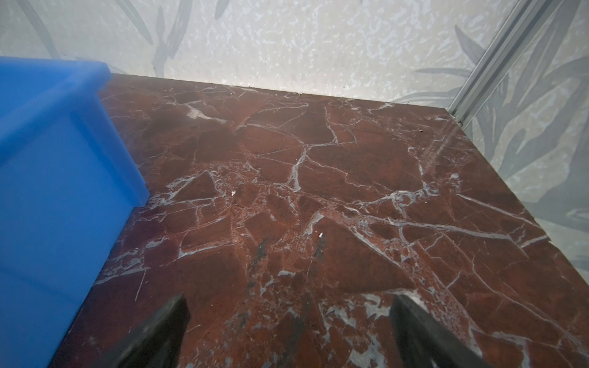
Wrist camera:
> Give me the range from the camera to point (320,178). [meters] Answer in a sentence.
Point (320,178) lies at roughly 0.251 meters from the camera.
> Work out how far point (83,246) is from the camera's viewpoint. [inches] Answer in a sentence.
The range from the camera to point (83,246) is 5.9 inches.
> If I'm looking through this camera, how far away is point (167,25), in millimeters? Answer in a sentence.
Point (167,25) has a depth from the camera of 365 millimeters.
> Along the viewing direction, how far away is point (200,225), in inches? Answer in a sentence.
The camera is separated from point (200,225) by 7.9 inches.
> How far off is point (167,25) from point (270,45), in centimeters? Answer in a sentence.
From point (270,45) to point (167,25) it is 18.3 centimeters.
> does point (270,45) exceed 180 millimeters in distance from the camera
Yes
